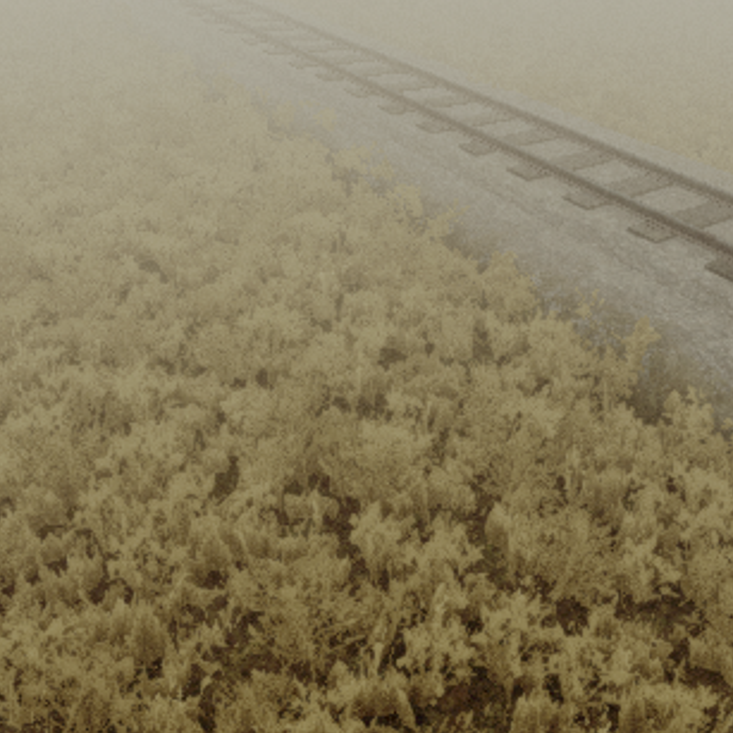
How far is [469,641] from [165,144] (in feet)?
33.8

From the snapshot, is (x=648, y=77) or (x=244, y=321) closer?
(x=244, y=321)

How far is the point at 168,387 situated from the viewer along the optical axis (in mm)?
7498

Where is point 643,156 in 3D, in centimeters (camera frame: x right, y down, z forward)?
(479, -361, 1240)

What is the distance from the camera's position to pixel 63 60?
54.1 ft

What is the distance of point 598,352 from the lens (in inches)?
336

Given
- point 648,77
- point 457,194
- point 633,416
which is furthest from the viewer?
point 648,77

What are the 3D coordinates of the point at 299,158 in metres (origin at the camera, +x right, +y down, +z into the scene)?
(-1.08, -3.41, 12.20)

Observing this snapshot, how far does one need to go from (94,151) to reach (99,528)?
8.01m

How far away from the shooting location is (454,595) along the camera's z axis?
225 inches

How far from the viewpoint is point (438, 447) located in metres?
7.52

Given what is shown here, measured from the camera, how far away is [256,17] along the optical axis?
20240 millimetres

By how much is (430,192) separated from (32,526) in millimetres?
6946

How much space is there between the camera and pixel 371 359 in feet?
27.4

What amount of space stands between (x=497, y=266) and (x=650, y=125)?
7.60m

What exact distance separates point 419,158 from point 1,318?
22.3ft

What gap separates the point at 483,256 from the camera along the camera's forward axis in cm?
1002

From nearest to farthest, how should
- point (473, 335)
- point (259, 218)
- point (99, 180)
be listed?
point (473, 335) → point (259, 218) → point (99, 180)

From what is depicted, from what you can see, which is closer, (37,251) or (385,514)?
(385,514)

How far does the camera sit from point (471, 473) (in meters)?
7.09

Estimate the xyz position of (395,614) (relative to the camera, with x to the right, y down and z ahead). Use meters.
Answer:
(0.22, 1.60, 5.51)

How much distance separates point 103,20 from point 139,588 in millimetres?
19540

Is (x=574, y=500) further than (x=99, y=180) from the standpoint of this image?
No
